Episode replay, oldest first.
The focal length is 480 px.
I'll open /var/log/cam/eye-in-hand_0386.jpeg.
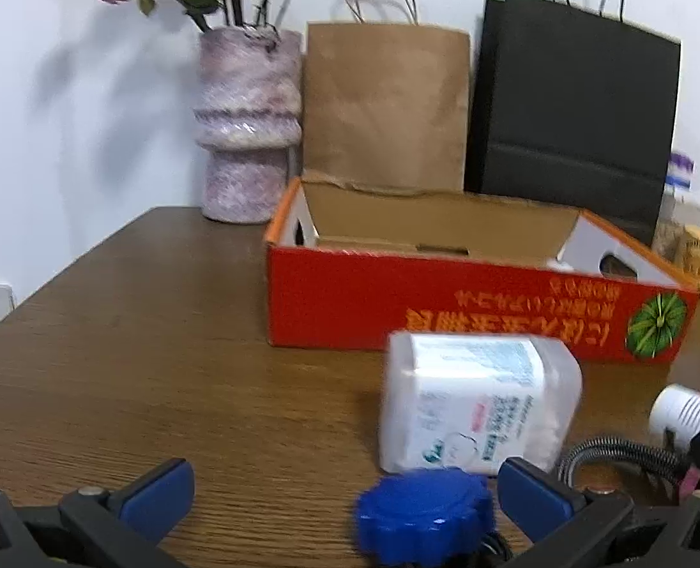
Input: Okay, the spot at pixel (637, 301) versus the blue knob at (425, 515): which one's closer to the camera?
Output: the blue knob at (425, 515)
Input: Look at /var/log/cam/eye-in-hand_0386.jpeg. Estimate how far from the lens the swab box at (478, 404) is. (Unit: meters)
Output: The depth is 0.189 meters.
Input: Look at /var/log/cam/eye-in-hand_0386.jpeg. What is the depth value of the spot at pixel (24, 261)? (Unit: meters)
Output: 0.732 meters, roughly.
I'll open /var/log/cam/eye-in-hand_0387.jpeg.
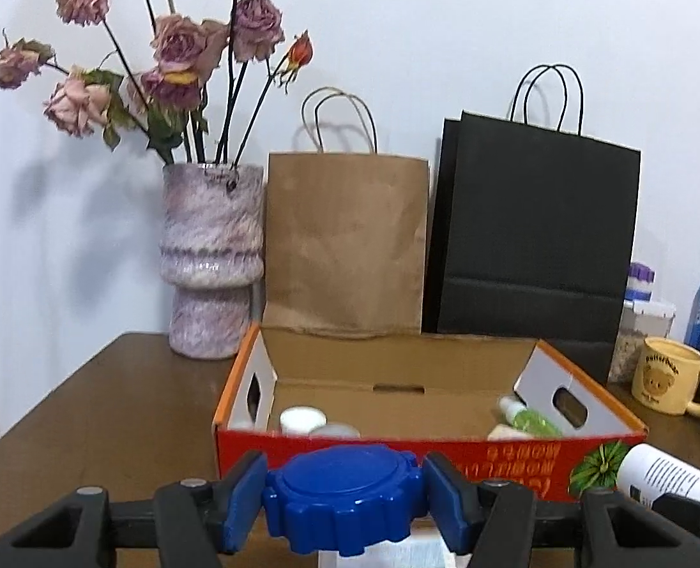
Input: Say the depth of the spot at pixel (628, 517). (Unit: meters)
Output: Roughly 0.078 meters.
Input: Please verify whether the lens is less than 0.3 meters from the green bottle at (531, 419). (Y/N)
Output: N
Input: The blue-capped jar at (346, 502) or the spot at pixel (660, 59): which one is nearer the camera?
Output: That's the blue-capped jar at (346, 502).
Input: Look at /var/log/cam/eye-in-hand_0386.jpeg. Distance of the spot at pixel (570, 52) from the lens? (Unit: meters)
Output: I'd estimate 0.488 meters.
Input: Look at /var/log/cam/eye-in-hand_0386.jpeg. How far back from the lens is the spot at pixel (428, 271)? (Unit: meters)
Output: Its depth is about 0.292 meters.
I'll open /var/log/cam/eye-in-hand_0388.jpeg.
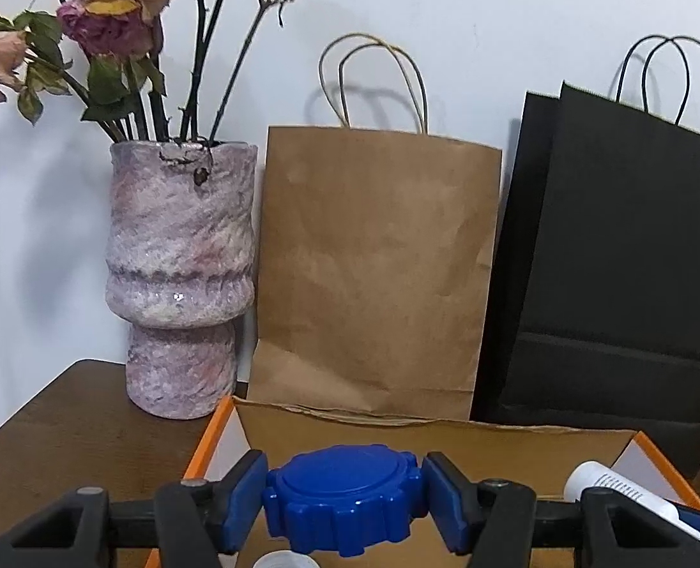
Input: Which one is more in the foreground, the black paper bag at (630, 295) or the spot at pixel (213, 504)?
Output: The spot at pixel (213, 504) is the nearer one.
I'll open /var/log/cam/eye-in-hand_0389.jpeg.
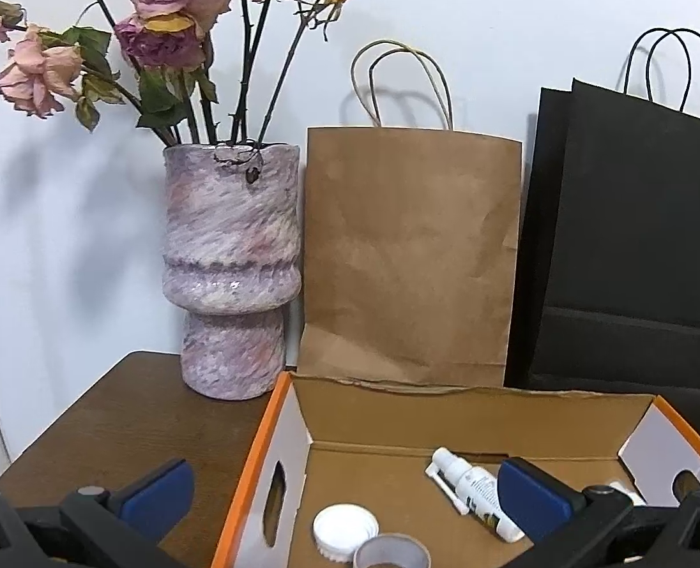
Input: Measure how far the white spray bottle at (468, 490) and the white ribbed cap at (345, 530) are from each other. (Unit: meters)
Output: The distance is about 0.096 meters.
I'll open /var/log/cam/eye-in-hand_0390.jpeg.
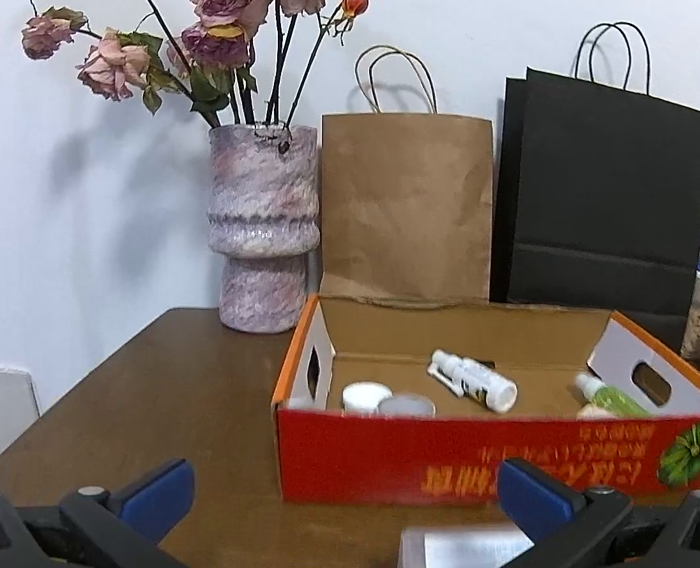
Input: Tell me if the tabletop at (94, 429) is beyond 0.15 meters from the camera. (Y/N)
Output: Y
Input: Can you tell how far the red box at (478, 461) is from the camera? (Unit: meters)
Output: 0.263 meters.
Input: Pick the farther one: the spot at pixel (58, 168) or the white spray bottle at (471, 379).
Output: The spot at pixel (58, 168) is farther.
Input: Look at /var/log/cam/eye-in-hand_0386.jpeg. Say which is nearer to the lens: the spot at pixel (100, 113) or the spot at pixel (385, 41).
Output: That's the spot at pixel (385, 41).
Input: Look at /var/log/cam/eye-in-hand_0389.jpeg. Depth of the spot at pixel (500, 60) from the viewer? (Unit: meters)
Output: Around 0.446 meters.
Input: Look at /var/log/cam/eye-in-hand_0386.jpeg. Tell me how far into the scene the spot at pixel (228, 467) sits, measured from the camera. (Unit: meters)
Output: Roughly 0.210 meters from the viewpoint.
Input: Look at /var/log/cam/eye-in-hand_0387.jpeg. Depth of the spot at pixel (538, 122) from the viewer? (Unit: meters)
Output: It's about 0.638 meters away.
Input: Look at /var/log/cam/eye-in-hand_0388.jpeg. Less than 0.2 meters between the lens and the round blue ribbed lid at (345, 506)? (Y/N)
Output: Y
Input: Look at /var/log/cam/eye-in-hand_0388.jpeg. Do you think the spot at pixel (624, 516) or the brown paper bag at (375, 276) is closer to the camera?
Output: That's the spot at pixel (624, 516).
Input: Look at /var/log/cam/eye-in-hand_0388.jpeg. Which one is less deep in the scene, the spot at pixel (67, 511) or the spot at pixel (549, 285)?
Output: The spot at pixel (67, 511) is in front.
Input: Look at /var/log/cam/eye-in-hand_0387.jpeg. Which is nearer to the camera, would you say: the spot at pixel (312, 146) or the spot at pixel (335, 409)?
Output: Going with the spot at pixel (335, 409).
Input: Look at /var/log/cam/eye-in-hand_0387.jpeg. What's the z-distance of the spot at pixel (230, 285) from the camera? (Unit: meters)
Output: Looks like 0.560 meters.
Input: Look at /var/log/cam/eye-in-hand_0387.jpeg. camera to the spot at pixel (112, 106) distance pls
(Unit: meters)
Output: Depth: 0.475 meters.
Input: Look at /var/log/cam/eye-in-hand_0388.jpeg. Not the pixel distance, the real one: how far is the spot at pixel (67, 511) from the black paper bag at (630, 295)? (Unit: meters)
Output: Somewhere around 0.404 meters.
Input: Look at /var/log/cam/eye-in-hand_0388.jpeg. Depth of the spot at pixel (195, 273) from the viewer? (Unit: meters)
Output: Depth: 0.360 meters.
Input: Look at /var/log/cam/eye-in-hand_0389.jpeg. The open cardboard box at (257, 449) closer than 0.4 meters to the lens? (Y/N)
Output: Y
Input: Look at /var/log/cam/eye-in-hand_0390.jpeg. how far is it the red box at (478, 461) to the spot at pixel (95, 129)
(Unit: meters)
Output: 0.688 meters
